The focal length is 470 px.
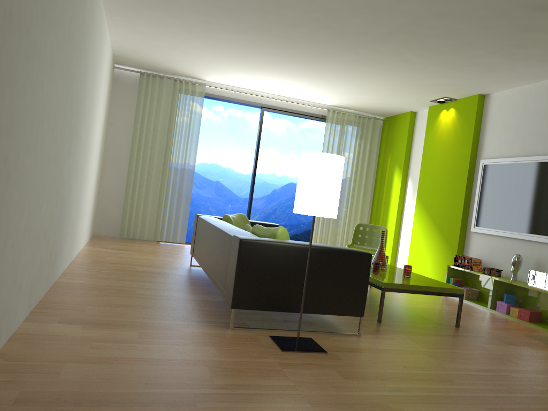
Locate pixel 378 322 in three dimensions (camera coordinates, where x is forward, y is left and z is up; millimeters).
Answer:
(4002, -882, -986)

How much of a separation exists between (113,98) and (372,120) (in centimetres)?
435

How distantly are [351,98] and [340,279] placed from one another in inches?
182

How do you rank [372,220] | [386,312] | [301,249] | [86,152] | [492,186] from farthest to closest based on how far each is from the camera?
[372,220] > [492,186] > [86,152] > [386,312] > [301,249]

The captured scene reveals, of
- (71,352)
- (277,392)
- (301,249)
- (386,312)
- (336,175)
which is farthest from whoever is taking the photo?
(386,312)

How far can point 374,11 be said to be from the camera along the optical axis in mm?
4087

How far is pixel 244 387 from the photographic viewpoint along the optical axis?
7.51 feet

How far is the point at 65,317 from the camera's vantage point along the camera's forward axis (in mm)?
3005

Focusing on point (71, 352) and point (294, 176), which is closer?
point (71, 352)

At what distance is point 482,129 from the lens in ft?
20.3

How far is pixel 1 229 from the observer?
209 cm

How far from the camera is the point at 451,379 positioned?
9.22 ft

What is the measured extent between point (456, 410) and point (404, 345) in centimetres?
106

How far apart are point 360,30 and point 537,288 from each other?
3102mm

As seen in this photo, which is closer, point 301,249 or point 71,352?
point 71,352

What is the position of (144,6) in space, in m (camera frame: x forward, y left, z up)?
(4.69, 1.28, 1.97)

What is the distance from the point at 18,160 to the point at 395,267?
158 inches

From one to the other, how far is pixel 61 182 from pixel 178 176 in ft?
12.9

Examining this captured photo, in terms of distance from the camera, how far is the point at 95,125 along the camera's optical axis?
18.2ft

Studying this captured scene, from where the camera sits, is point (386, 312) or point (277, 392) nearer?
point (277, 392)

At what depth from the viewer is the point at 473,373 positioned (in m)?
2.97

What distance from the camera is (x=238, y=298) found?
322 cm

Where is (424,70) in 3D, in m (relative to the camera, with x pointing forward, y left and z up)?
(5.54, -1.75, 1.57)
